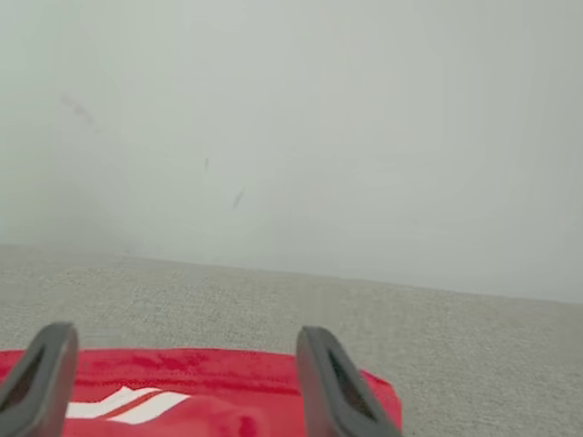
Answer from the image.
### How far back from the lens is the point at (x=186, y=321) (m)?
0.311 metres.

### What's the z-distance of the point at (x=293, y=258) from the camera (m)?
0.592 metres.

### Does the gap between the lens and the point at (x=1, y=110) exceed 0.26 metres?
Yes.

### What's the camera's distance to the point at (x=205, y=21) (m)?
0.525 metres.

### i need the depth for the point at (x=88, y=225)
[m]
0.596 metres.

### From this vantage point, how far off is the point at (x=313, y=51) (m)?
0.529 metres.

